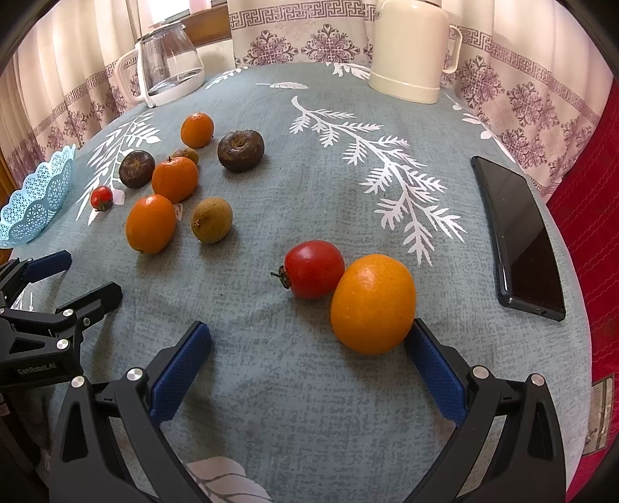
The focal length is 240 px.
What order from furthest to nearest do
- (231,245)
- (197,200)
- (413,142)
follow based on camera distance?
(413,142), (197,200), (231,245)

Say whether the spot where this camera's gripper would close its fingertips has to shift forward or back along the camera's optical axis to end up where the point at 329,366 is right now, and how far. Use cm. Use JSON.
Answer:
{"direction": "back", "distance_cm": 3.1}

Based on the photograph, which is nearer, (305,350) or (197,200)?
(305,350)

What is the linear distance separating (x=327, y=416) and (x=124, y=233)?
0.195 meters

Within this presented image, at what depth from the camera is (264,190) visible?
16.8 cm

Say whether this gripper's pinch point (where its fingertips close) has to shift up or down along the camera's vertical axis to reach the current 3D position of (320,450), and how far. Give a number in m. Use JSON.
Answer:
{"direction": "down", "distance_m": 0.045}

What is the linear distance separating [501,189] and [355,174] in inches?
5.49

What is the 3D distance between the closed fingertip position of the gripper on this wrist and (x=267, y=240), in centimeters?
5.3

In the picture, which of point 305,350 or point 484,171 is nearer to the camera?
point 305,350

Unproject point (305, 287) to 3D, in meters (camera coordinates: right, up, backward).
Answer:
(-0.001, -0.015, -0.109)

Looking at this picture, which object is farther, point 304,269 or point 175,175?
point 175,175

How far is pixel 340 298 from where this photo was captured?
0.094m

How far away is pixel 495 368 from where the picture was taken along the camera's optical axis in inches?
3.38

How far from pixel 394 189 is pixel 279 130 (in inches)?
5.27

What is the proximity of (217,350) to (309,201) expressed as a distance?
0.360 feet

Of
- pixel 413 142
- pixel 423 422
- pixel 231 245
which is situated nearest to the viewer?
pixel 423 422

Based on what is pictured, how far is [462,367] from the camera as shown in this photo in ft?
0.218

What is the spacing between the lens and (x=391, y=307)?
0.084m

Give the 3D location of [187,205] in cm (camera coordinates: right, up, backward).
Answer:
(-9.3, 3.8, -16.5)

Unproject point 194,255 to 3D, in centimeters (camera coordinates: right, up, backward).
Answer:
(-7.1, 0.0, -13.8)

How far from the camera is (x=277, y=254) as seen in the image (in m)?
0.135

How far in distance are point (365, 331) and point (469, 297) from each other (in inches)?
3.02

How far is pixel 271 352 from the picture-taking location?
0.336ft

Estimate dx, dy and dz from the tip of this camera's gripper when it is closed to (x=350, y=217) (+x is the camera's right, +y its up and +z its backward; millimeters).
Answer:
(26, 60, -20)

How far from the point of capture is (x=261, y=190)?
0.168 meters

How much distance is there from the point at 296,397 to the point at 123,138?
0.444 metres

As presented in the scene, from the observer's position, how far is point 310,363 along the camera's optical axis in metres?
0.099
